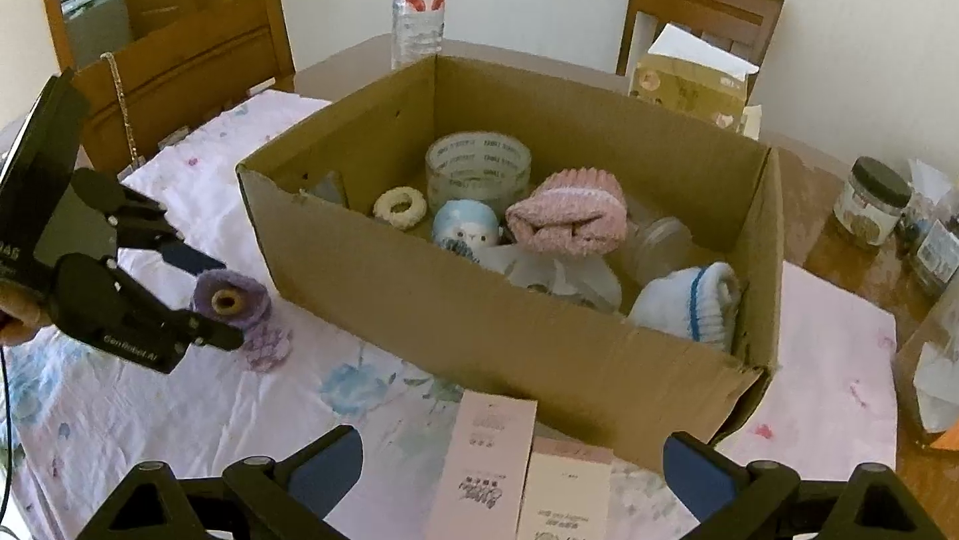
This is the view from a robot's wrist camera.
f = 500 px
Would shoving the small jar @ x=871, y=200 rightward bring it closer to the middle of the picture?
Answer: No.
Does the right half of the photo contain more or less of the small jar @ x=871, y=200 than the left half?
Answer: More.
